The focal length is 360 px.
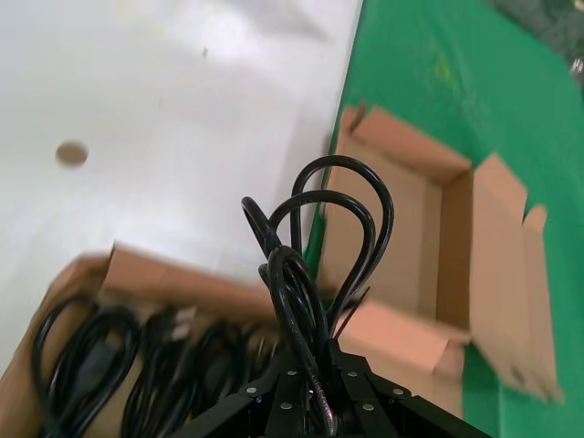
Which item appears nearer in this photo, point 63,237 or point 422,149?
point 63,237

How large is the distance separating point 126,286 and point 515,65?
85.4 centimetres

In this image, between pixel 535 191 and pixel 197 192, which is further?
pixel 535 191

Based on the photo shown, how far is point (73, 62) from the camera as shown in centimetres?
37.8

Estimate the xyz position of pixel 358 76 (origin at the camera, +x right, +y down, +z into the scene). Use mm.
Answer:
(97, -220, 541)

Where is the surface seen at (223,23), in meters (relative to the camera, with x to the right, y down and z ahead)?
(-0.095, -0.266, 0.477)

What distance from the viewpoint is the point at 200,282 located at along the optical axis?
306mm

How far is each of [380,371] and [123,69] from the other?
439 mm

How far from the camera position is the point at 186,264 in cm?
35.7

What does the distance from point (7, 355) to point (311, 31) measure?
0.536m

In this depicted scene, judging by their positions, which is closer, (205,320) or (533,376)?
(205,320)

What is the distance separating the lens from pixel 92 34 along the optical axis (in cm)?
39.8

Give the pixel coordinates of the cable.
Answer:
(289, 274)

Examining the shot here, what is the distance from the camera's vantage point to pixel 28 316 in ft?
0.961

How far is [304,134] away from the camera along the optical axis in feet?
1.538

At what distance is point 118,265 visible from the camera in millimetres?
286

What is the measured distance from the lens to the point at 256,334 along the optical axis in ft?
1.101

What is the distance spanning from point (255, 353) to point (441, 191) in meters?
0.370
